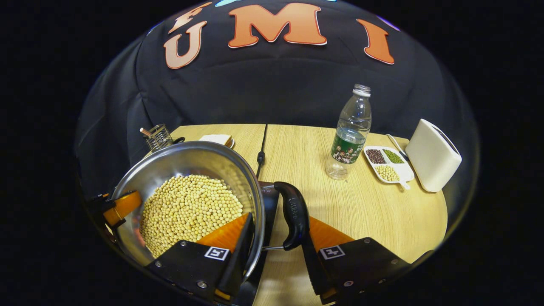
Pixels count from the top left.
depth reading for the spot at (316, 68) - 0.352 m
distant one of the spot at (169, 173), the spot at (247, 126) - The spot at (247, 126)
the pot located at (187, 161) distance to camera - 0.210 m
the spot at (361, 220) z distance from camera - 0.185 m
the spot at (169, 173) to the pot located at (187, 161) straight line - 0.054 m
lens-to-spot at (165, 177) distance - 0.203 m
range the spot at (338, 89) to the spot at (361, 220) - 0.465 m
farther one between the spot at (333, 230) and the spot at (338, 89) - The spot at (338, 89)
